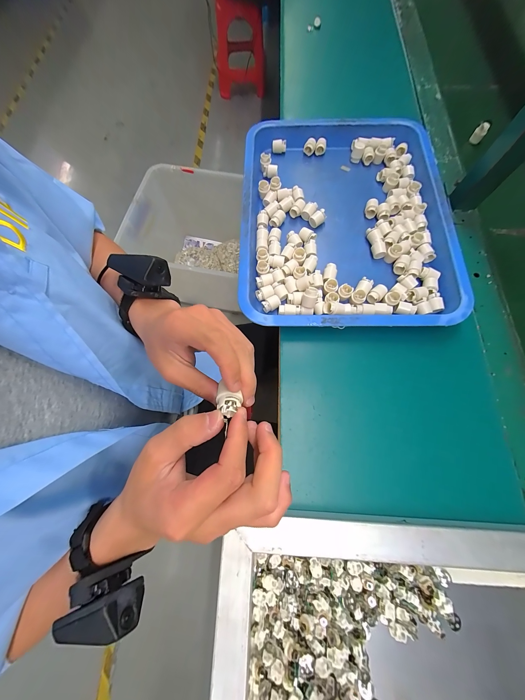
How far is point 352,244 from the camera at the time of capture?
1.327 ft

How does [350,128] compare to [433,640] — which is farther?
[350,128]

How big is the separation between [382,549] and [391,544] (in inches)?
0.43

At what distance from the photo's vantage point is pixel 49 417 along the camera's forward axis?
176mm

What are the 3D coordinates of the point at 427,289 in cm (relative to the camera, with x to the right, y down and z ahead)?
(25.4, -9.3, 35.4)

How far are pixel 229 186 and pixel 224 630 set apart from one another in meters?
1.348

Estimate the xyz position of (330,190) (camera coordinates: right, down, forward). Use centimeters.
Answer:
(14.0, -32.7, 47.0)

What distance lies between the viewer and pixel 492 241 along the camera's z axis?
0.402 metres

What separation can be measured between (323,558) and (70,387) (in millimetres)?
315

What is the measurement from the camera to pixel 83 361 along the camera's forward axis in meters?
0.183

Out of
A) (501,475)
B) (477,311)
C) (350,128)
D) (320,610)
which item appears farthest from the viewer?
(350,128)

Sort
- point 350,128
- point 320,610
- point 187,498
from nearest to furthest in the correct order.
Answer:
point 187,498, point 320,610, point 350,128

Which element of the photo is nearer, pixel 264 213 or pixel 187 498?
pixel 187 498

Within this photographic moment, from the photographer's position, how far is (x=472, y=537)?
0.257 metres

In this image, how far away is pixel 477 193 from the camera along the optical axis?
0.385 m

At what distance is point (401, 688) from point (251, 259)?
549mm

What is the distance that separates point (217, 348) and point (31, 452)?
0.145m

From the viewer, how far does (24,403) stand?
0.163 meters

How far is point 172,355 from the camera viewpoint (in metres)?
0.201

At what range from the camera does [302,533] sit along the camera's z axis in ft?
0.873

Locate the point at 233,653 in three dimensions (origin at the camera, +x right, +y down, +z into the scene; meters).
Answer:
(-0.029, 0.313, 0.237)

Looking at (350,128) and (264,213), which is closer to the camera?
(264,213)

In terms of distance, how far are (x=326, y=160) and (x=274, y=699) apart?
78.7 centimetres
